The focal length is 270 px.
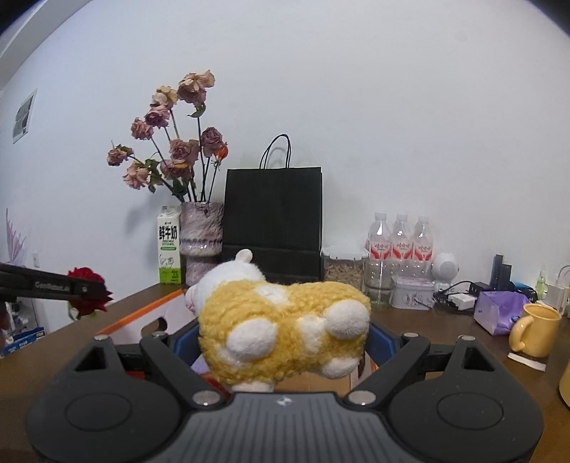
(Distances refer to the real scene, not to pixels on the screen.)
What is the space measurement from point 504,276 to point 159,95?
110.2cm

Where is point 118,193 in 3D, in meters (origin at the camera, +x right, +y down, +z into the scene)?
(-0.660, -0.250, 0.873)

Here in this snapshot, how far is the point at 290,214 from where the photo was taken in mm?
648

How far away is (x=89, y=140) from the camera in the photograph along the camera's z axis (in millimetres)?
869

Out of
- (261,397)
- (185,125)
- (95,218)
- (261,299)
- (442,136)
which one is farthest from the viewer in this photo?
(95,218)

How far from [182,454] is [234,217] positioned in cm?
66.9

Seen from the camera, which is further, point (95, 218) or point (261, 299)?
point (95, 218)

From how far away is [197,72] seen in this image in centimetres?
73.6

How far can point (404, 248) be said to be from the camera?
66.8 centimetres

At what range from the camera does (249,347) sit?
0.097 m

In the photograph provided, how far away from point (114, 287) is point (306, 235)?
0.849 meters

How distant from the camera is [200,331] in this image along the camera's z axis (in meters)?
0.110

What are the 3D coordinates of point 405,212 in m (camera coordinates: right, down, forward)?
(0.341, -0.127, 0.695)

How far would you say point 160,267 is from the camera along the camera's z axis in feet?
2.470

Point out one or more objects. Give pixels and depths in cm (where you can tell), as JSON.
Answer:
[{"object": "food jar", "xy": [344, 267], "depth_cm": 64.3}, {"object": "desk", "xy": [428, 324], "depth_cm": 50.3}, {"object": "yellow mug", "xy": [534, 329]}, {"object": "glass", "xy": [379, 285]}]

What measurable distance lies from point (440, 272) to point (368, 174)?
0.340 metres

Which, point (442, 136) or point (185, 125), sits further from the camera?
point (185, 125)

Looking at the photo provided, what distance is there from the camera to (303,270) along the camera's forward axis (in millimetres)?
657
